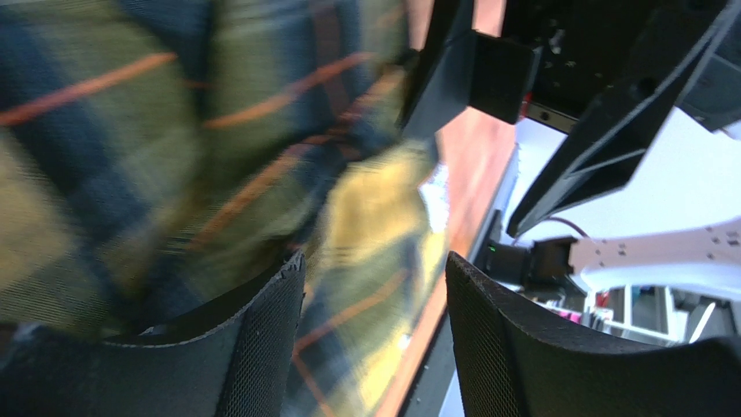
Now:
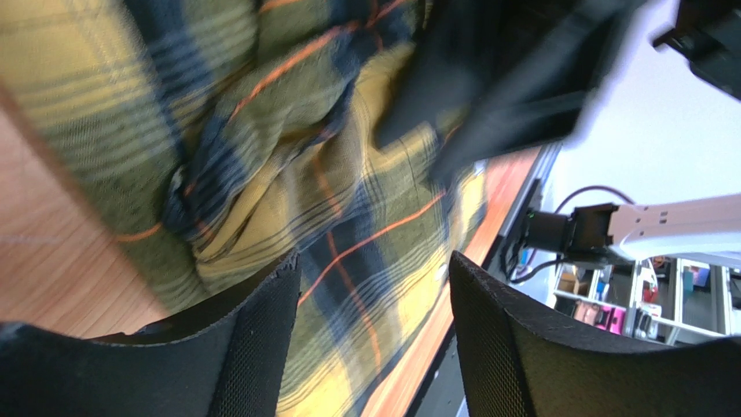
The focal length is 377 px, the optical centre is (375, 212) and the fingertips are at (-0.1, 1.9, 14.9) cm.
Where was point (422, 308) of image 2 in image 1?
[385, 379]
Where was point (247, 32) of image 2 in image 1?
[192, 157]
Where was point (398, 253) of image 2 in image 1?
[357, 334]
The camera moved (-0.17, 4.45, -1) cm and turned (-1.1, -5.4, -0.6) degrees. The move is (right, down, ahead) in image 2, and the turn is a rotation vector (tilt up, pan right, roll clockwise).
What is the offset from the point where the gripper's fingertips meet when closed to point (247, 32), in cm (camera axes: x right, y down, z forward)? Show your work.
Match in image 1: (192, 157)
Lens distortion: small
Corrected for the turn = (192, 157) rotated by (1.1, 5.4, 0.6) degrees = (234, 150)
Parallax in y = 150 - 32 = 118 px
Pixels from centre = 150 - 212 = -62 px
Depth = (focal length * move down - pixels from centre * move ahead) / parallax = (377 * 4.45 - (-62) * (-1)) / 118 = (1677.65 - 62) / 118 = 1615.65 / 118 = 13.7 cm
Right of the camera = (x - centre x) * depth / focal length = (247 - 375) * 13.7 / 377 = -4.7 cm
Down from the camera = (y - centre y) * depth / focal length = (32 - 212) * 13.7 / 377 = -6.5 cm
Offset = (right, down, depth) - fingertips = (-4.7, -6.5, 13.7) - (-0.1, 1.9, 14.9) = (-4.6, -8.4, -1.2) cm
Is that point where the fingertips would close? no
